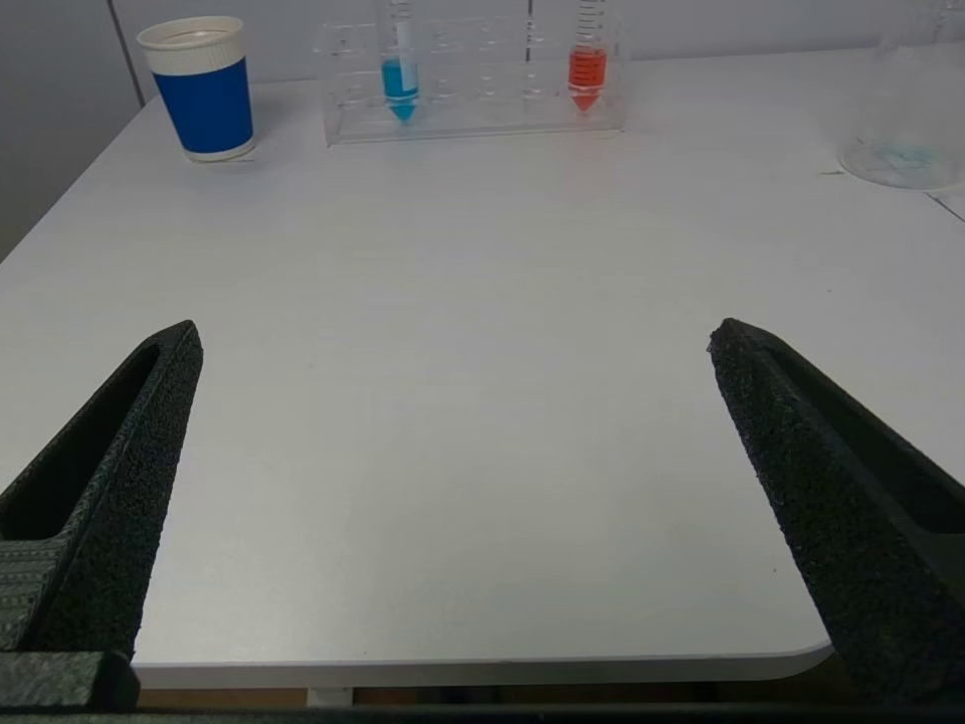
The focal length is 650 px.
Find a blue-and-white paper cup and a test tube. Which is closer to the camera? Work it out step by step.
Blue-and-white paper cup: at (194, 46), depth ≈ 46.3 cm
Test tube: at (399, 68), depth ≈ 51.5 cm
Comparison: 46.3 < 51.5
Closer to the camera: blue-and-white paper cup
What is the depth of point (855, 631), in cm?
7.9
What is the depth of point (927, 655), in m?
0.07
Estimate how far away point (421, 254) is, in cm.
39.7
